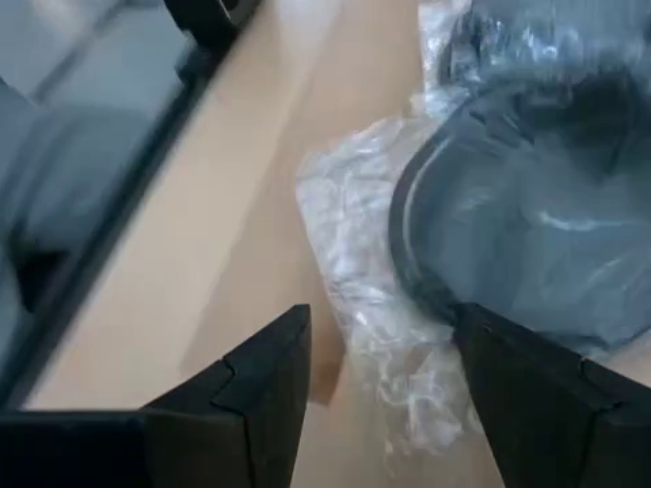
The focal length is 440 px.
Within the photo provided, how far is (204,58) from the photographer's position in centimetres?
21.7

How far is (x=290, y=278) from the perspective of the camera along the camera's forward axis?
5.52 inches

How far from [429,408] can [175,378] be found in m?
0.074

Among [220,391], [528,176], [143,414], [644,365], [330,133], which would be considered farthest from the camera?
[330,133]

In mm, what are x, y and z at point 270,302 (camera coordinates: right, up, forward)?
(-17, -18, 137)

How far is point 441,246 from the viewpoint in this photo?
0.404 ft

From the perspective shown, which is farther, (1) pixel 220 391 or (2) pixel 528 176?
(2) pixel 528 176

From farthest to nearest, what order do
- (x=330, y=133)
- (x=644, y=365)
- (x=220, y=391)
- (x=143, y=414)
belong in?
(x=330, y=133) → (x=644, y=365) → (x=220, y=391) → (x=143, y=414)

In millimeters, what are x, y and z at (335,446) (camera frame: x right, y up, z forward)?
(3, -51, 111)

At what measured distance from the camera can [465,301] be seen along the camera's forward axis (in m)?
0.115

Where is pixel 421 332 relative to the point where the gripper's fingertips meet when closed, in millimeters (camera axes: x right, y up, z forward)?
(11, -5, 9)

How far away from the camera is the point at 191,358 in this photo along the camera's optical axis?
0.133 meters

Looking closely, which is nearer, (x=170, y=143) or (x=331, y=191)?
(x=331, y=191)

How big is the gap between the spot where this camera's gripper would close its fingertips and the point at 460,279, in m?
0.026

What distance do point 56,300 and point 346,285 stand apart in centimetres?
10.5

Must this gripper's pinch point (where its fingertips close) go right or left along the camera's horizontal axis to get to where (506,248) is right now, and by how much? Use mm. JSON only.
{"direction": "right", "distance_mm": 35}

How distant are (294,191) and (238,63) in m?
0.089

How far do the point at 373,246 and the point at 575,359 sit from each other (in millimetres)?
69

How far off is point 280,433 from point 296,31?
19.2 centimetres

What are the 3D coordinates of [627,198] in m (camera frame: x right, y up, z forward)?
(0.084, 0.013, 0.118)

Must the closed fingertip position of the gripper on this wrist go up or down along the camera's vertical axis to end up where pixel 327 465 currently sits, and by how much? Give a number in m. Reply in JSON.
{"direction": "down", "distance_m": 0.036}

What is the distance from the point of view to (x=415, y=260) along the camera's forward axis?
0.123 meters

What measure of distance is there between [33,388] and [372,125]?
0.144 meters

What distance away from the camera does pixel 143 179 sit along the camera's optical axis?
18.0 centimetres

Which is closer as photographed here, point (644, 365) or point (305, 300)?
point (644, 365)

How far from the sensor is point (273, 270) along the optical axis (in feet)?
0.470

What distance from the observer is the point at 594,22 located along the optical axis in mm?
148
